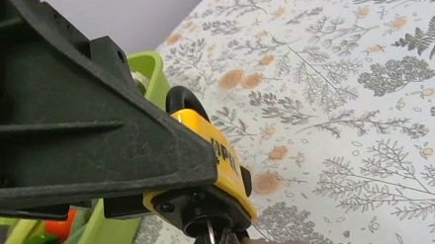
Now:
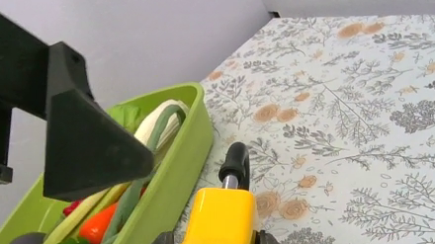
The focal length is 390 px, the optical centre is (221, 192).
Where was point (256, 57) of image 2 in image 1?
[215, 17]
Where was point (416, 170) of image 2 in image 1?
[387, 136]
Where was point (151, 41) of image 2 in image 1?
[100, 5]
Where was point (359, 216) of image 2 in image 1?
[332, 188]
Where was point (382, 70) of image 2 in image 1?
[347, 28]
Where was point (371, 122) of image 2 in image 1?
[339, 85]
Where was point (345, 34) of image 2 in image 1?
out of view
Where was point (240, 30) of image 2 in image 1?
out of view
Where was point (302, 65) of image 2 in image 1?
[263, 25]
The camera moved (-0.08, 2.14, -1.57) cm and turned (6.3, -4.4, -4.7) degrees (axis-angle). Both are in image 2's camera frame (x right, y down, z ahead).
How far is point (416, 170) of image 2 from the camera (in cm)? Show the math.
Same point in image 1: (387, 136)
Lens distortion: small
Without the rotation = (387, 136) rotated by (-6.3, 4.4, 4.7) degrees = (425, 193)
Parallax in y = 193 - 170 = 23 px
Pixels from centre = 193 - 192 = 1 px
Depth = (focal length · move down - pixels from centre · move ahead) / parallax = (390 · 2.14 - 1 · (-1.57)) / 23 = (834.6 - (-1.57)) / 23 = 836.17 / 23 = 36.4 cm
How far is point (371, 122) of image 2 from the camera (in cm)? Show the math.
Same point in image 1: (339, 85)
Lens distortion: small
Without the rotation = (339, 85) rotated by (-6.3, 4.4, 4.7) degrees = (376, 139)
Parallax in y = 139 - 122 = 17 px
Pixels from centre = 139 - 192 = -53 px
Depth = (focal length · move down - pixels from centre · move ahead) / parallax = (390 · 2.14 - (-53) · (-1.57)) / 17 = (834.6 - 83.21) / 17 = 751.39 / 17 = 44.2 cm
